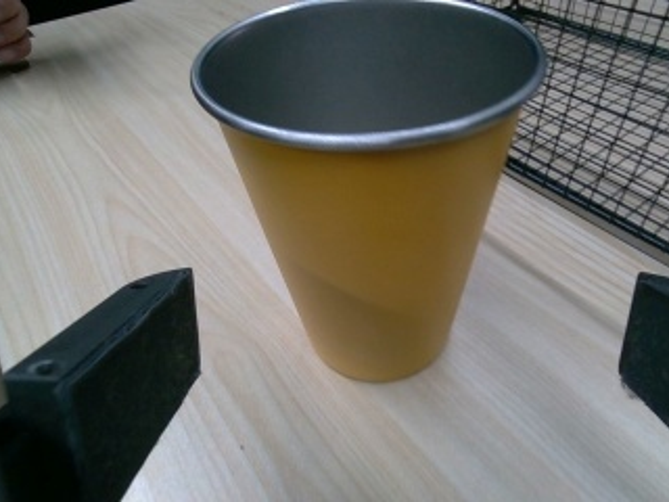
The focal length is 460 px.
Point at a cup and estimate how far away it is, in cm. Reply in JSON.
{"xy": [364, 93], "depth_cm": 15.7}
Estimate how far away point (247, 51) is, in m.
0.13
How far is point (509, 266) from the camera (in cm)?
21.0
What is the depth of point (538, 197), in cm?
24.4
